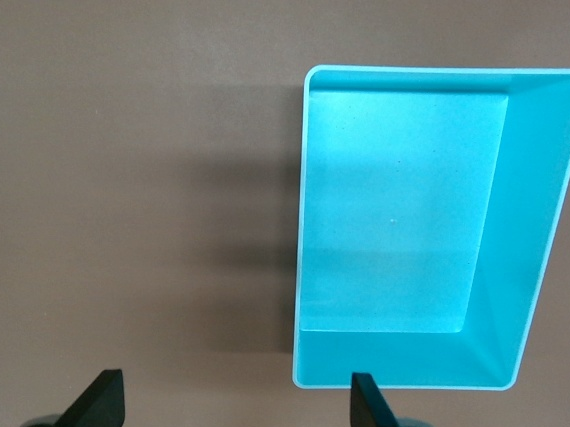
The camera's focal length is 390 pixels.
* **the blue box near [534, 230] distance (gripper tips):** 35.9 centimeters
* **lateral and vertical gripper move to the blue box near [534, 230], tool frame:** right 27.9 centimeters; up 4.5 centimeters
